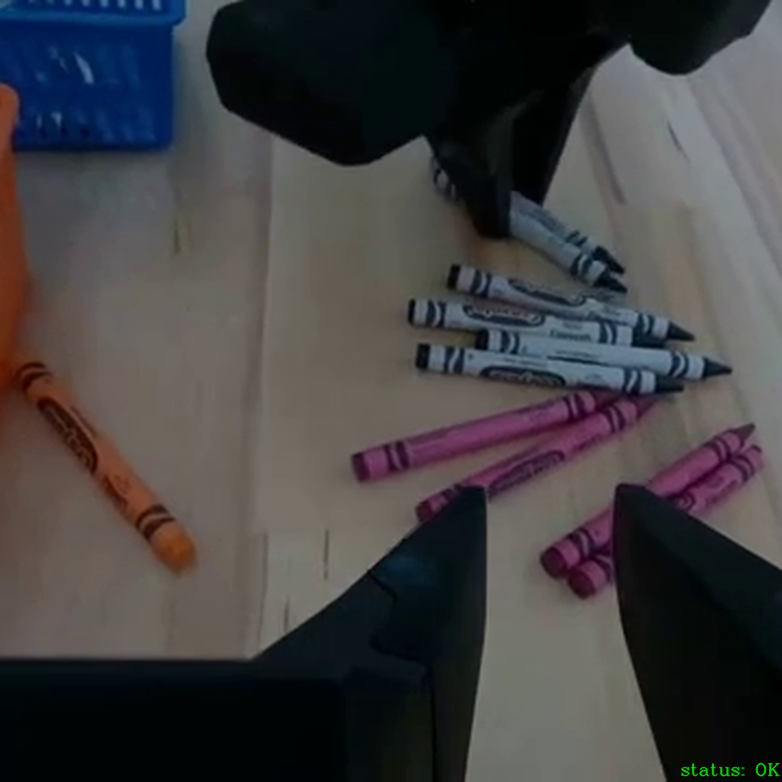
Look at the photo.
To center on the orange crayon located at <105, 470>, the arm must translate left.
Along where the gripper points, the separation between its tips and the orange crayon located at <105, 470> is 0.074 meters.
